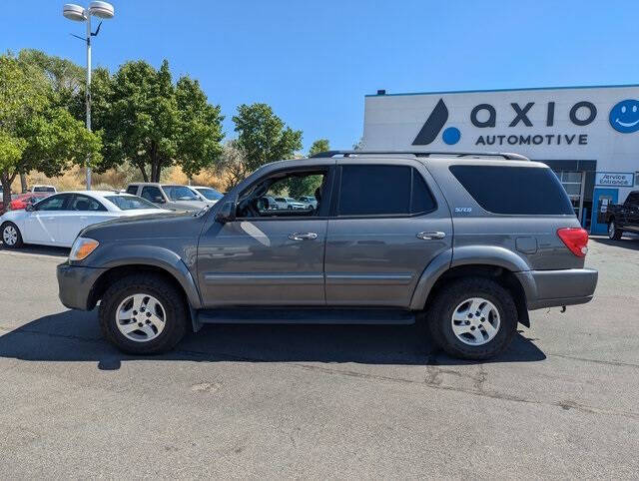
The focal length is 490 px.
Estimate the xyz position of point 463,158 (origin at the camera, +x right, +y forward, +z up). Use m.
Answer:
(1.42, 4.87, 0.81)

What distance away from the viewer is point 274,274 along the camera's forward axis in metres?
4.53

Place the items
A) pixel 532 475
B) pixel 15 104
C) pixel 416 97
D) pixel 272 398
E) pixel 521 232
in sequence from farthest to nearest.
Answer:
pixel 416 97
pixel 15 104
pixel 521 232
pixel 272 398
pixel 532 475

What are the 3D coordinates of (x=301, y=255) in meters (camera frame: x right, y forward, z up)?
(-0.17, 4.51, -0.14)

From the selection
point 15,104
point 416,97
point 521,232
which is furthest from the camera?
point 416,97

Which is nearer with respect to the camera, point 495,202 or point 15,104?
point 495,202

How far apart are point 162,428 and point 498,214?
3.36 metres

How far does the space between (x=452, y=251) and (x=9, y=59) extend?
55.0ft

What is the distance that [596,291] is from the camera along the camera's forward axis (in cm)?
818

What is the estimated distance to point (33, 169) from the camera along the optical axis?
1769cm

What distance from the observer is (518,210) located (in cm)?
461

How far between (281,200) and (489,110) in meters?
20.9

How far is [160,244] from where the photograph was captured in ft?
14.9

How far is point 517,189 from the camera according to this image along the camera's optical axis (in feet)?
15.3

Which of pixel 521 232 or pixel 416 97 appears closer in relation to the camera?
pixel 521 232

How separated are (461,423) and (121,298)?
10.4 ft

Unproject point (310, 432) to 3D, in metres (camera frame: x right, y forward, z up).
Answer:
(-0.06, 3.31, -1.29)

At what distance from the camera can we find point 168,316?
15.1 ft

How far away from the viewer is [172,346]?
4.69 metres

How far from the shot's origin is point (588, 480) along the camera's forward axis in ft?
9.20

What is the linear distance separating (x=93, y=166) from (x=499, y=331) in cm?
1810

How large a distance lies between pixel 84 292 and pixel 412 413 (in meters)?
3.16
